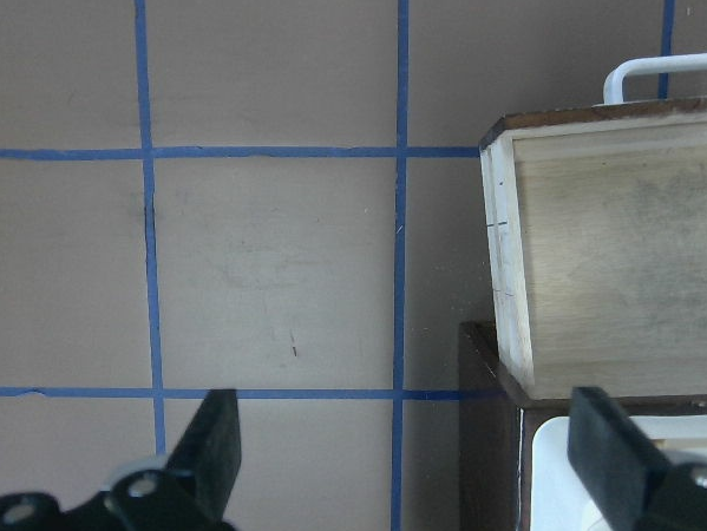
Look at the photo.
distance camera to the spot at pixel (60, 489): 22.5 inches
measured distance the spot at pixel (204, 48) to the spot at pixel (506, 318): 14.2 inches
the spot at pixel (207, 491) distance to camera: 4.6 inches
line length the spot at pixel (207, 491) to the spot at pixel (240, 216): 16.9 inches
